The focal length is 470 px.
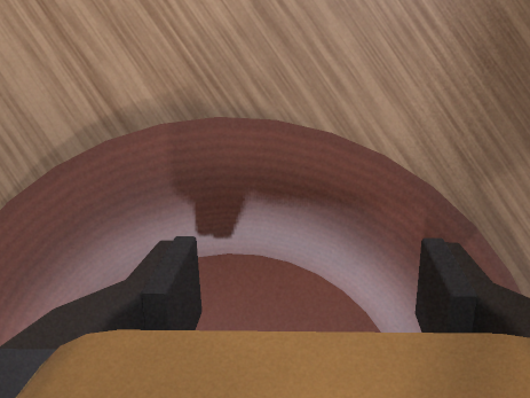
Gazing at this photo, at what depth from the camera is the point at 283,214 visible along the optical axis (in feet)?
0.532

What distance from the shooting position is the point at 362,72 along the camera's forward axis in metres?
0.169

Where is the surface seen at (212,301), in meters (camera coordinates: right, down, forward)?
(-0.018, 0.036, 0.171)

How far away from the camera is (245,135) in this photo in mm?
158

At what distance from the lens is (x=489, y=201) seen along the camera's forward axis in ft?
0.546

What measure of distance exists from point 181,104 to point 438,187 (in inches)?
3.86

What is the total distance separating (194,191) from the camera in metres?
0.163

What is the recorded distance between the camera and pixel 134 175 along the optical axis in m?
0.162

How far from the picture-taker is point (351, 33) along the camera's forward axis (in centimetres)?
16.8

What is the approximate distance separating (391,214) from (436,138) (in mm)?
35

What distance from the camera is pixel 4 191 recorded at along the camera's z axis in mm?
180

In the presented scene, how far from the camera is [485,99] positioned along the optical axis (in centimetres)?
16.5

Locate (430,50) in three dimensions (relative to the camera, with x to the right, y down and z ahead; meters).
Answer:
(0.060, -0.054, 0.166)

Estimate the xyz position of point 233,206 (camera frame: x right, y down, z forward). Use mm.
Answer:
(-11, 3, 163)
